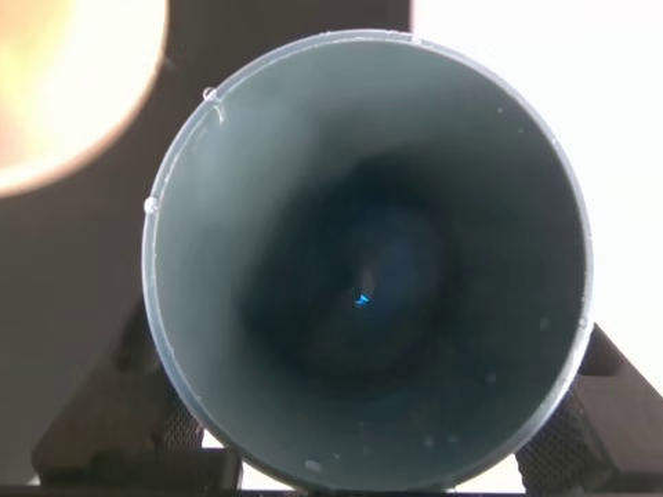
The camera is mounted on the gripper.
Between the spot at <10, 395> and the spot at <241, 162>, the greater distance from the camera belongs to the spot at <10, 395>.
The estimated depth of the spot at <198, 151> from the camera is 7.4 centimeters.
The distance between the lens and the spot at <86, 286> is 27.3 centimeters.
